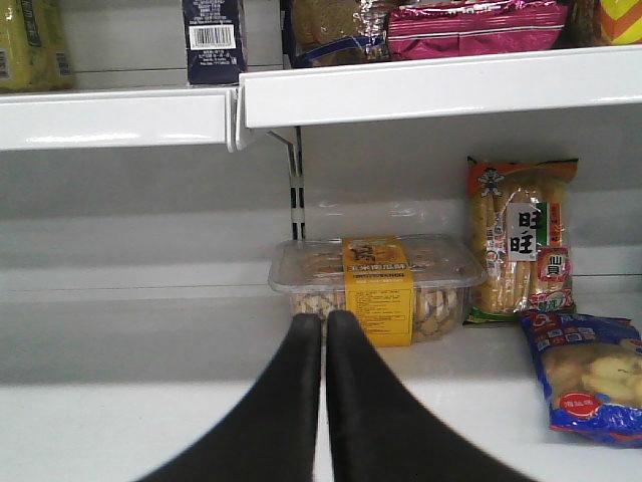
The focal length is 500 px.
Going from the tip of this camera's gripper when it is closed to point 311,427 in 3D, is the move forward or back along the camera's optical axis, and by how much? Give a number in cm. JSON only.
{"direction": "back", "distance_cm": 4.8}

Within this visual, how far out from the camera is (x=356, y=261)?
22.43 inches

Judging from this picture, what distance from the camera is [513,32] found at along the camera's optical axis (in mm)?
354

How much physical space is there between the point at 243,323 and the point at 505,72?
0.470m

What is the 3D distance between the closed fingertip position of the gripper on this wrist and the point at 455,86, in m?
0.199

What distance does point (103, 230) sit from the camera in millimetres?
697

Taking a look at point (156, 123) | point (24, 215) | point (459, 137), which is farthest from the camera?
point (24, 215)

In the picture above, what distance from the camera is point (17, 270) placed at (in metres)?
0.718

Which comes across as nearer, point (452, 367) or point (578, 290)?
point (452, 367)

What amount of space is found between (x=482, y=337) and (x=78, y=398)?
440mm

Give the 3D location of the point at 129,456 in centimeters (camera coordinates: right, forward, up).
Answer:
(-16.2, 42.9, -19.9)

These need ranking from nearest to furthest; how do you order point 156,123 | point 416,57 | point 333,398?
point 333,398 → point 156,123 → point 416,57

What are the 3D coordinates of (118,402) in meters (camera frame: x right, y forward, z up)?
(-0.200, 0.500, -0.178)

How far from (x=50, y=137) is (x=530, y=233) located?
20.10 inches

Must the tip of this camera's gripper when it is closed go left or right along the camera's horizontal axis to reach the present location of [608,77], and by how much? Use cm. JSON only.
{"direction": "right", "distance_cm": 15.5}

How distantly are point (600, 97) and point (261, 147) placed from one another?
17.59 inches

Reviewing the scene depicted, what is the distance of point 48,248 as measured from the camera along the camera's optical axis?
0.708 meters

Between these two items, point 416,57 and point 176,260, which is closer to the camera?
point 416,57

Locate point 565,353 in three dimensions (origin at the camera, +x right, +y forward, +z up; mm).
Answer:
(234, 480, -124)

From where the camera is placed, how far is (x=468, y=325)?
605 mm

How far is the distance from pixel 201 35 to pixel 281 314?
40.6 centimetres

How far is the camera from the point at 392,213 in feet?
2.202

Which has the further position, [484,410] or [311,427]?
[484,410]

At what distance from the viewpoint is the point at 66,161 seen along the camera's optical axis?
67.1 cm

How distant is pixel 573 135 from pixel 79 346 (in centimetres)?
66.1

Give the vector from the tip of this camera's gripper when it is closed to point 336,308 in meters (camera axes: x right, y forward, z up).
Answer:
(0.018, 0.431, -0.064)

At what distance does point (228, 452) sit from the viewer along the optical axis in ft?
0.210
